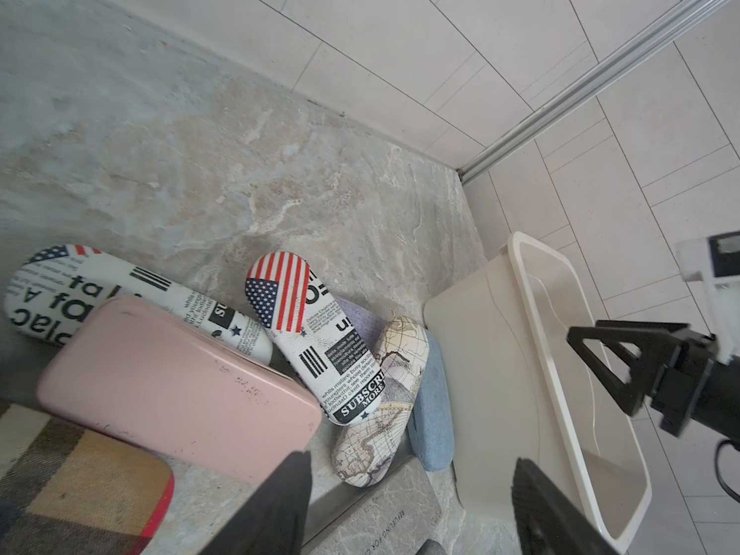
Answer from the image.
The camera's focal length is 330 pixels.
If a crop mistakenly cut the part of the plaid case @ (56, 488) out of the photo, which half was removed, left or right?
Left.

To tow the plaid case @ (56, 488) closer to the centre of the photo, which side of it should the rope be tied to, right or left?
Right.

